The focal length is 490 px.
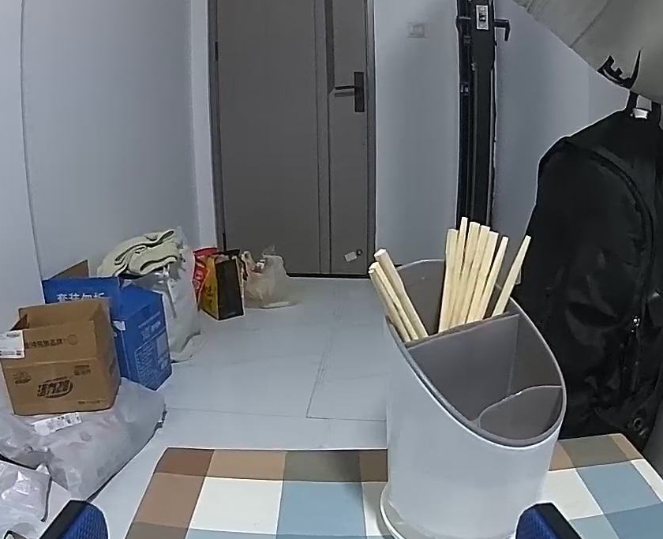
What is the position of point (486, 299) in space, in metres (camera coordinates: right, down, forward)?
(0.106, 0.018, 0.322)

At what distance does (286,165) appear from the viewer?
255.6 cm

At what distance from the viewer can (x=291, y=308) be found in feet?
6.934

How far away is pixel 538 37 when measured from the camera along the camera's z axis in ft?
3.266

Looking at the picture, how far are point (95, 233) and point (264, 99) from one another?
4.286 feet

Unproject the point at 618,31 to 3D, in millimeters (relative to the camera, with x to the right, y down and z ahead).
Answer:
(283, -257, 386)

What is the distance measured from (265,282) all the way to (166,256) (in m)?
0.727

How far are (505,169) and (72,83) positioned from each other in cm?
135.2

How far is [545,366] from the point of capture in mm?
295

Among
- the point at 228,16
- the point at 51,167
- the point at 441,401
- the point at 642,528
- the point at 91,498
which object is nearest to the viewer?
the point at 441,401

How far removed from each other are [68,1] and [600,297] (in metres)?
1.630

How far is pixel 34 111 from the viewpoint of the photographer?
3.771ft

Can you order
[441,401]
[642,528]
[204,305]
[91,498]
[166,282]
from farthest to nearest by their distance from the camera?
[204,305] → [166,282] → [91,498] → [642,528] → [441,401]

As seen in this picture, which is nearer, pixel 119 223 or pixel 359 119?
pixel 119 223

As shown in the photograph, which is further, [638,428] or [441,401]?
[638,428]

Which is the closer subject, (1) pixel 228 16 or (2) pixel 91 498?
(2) pixel 91 498

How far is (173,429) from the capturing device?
1167 millimetres

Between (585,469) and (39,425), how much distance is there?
3.523 feet

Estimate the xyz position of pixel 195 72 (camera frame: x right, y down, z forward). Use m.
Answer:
(-0.699, -1.084, 2.402)

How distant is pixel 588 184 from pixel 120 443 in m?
1.035

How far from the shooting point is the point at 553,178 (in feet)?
1.843

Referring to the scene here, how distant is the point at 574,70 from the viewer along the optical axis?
0.808 m

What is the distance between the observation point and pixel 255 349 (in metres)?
1.677
